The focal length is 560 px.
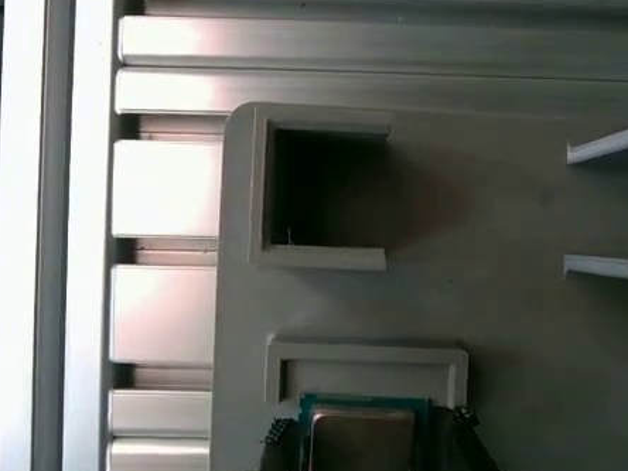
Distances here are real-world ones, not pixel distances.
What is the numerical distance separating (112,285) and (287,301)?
0.190ft

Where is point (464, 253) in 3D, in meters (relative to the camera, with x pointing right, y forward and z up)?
(0.047, 0.173, -0.006)

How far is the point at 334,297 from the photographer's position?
17.4 cm

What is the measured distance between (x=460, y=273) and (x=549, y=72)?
0.073m

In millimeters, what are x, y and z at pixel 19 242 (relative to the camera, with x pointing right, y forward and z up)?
(-94, 182, -2)

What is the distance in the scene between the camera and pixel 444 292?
0.174 meters

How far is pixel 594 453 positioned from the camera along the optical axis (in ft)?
0.570

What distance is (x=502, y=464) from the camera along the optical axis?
174 mm

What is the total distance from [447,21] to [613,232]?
3.40 inches

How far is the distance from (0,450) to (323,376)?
0.108 m

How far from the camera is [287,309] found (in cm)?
17.5

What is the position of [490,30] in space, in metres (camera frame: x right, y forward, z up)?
(0.058, 0.179, 0.067)

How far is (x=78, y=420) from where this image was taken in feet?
0.604

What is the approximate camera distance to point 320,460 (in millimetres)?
161

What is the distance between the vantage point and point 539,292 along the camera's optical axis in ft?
0.568

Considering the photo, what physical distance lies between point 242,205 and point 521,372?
10.1 cm

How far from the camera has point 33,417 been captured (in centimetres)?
18.4

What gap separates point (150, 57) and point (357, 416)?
0.129m
